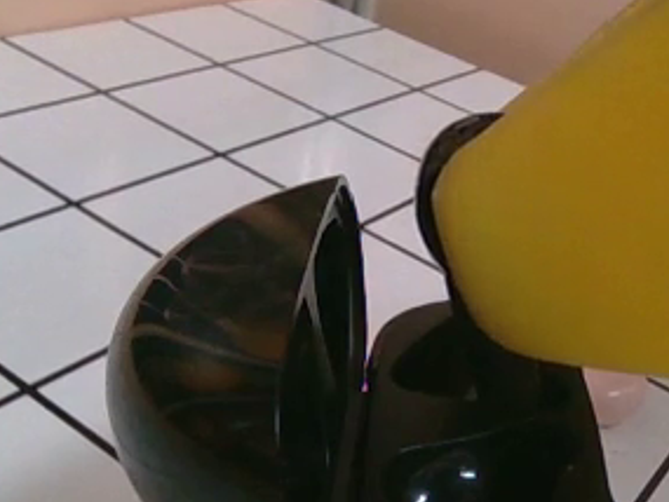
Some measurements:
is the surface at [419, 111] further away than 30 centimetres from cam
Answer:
Yes.
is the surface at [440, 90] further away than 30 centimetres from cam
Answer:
Yes.
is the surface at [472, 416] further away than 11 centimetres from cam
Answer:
No.
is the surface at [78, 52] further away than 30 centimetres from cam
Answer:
Yes.
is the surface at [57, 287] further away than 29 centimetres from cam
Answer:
Yes.
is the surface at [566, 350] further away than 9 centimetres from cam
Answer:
No.
